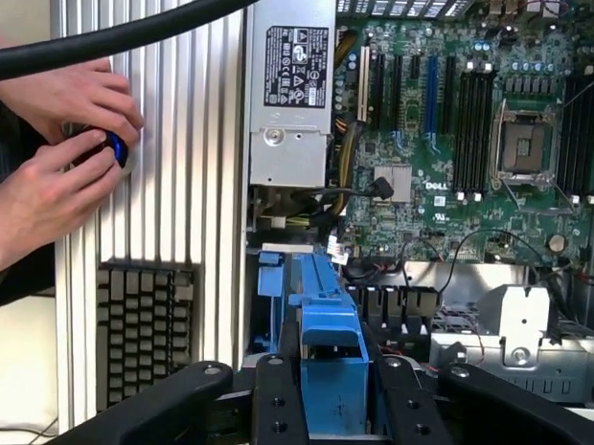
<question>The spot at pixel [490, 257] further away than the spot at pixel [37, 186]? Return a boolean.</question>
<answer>true</answer>
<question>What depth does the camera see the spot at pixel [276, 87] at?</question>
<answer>30.9 cm</answer>
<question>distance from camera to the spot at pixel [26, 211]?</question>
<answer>37.2 cm</answer>
